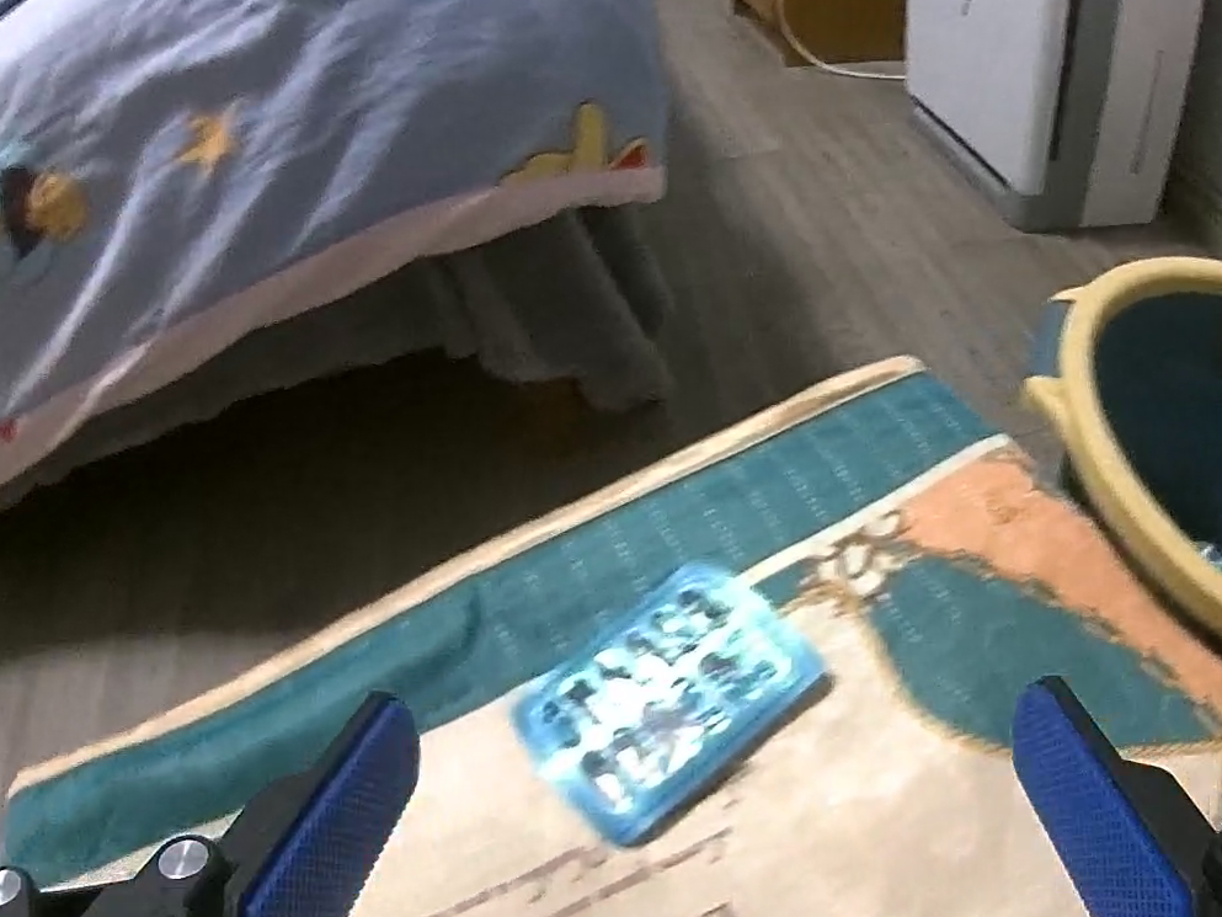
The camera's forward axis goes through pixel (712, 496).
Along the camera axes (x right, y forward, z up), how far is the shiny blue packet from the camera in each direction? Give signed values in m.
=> (-0.017, 0.246, -0.079)
